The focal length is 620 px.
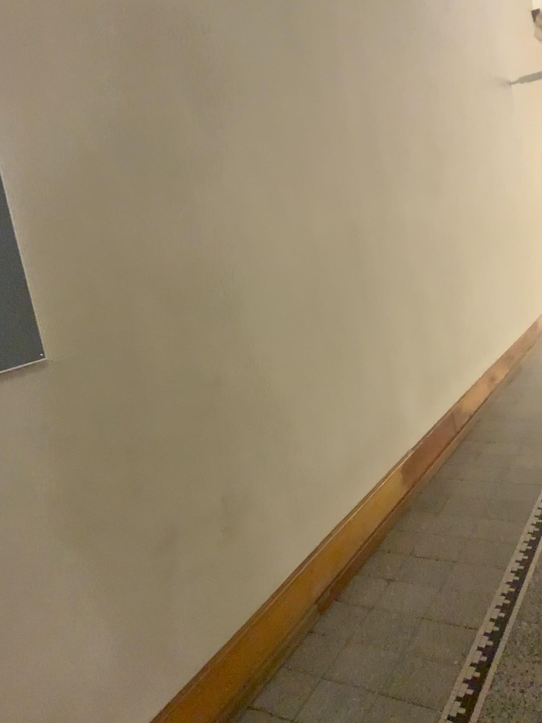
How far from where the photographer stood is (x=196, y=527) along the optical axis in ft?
6.21

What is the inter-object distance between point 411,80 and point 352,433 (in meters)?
2.11

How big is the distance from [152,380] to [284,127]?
1.20 meters

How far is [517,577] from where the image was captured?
7.86 feet

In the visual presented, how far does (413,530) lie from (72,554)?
1.81m

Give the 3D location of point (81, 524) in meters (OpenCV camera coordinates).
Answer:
(-0.46, 0.40, 1.52)

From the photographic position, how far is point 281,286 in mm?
2339

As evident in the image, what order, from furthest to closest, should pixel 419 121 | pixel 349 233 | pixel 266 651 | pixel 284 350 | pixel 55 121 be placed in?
pixel 419 121
pixel 349 233
pixel 284 350
pixel 266 651
pixel 55 121

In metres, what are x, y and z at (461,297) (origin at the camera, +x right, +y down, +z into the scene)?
(1.26, -0.42, 4.15)

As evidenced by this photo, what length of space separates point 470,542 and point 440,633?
0.64 m

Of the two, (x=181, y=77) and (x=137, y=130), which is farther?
(x=181, y=77)

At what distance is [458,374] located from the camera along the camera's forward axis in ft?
13.5

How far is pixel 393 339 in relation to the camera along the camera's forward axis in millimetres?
3161

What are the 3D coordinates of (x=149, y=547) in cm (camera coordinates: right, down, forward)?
(-33, 51, 172)

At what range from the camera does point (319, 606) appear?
2380 millimetres

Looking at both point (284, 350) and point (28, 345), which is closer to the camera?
point (28, 345)

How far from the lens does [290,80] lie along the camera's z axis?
7.91 ft

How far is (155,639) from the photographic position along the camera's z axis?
5.65 ft

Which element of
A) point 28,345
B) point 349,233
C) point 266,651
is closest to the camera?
point 28,345

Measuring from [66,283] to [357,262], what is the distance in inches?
64.8

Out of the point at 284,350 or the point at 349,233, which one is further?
the point at 349,233

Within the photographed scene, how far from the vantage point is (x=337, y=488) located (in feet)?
8.66

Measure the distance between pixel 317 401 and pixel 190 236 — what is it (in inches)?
36.6
